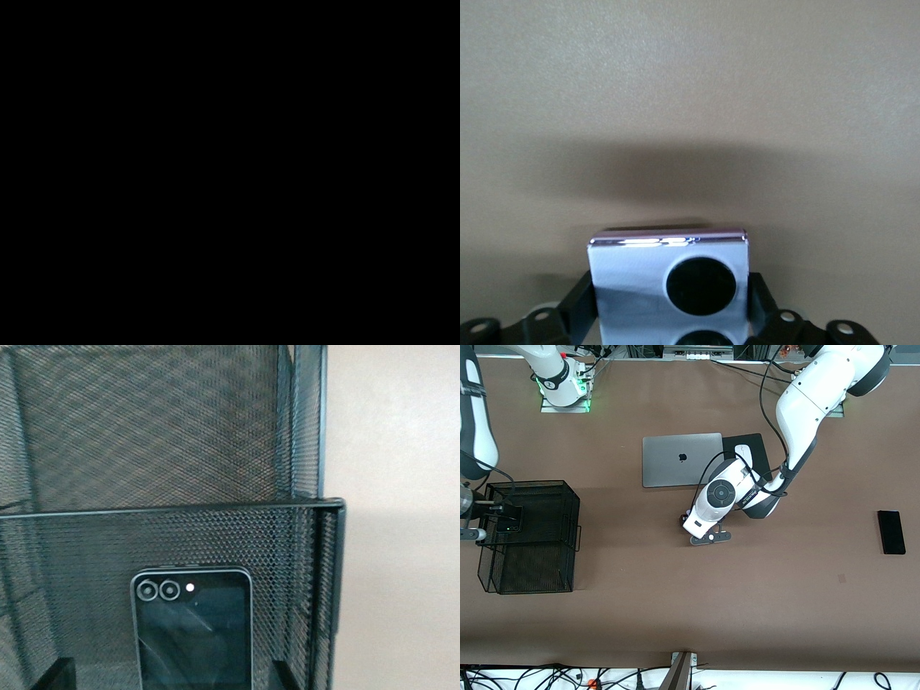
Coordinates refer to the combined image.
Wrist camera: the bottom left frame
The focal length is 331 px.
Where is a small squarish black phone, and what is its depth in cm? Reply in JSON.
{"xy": [193, 632], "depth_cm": 20.8}
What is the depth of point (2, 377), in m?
0.278
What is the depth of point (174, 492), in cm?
32.3
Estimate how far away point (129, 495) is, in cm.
32.4
